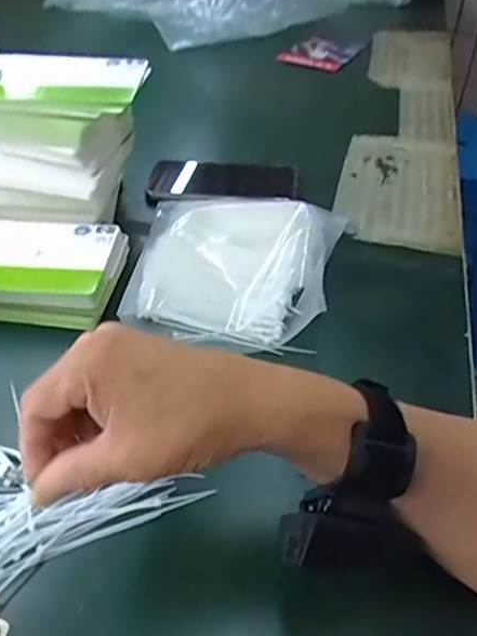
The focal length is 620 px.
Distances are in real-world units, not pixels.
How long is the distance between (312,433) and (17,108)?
40.7 centimetres

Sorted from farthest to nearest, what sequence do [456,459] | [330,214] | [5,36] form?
[5,36], [330,214], [456,459]

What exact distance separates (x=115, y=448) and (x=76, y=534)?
11.6 cm

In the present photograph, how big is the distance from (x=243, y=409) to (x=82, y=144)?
33.7 centimetres

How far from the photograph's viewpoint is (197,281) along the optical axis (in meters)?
0.52

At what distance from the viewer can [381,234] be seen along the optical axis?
2.081ft

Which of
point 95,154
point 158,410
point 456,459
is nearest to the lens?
point 158,410

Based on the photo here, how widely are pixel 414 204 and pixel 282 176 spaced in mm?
144

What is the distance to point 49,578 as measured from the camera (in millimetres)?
361

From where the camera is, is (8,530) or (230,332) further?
(230,332)

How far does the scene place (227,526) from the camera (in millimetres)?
405

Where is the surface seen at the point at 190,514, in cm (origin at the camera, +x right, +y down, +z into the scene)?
(-3.1, 12.9, 39.6)

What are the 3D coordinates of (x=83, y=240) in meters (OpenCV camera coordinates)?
(-0.140, -0.069, 0.557)

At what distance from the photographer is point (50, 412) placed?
30.6cm

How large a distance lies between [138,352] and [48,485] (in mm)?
86

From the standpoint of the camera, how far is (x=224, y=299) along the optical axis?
0.51m

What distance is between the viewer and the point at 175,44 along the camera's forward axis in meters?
1.05

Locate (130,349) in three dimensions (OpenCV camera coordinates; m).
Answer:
(-0.052, 0.016, 0.295)

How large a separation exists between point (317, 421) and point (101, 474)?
11.1cm

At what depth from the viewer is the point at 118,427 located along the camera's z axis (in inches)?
11.60

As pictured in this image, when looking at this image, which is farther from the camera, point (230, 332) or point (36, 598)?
point (230, 332)

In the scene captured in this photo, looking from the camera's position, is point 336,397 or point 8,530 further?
point 8,530

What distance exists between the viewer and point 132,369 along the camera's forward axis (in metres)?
0.29
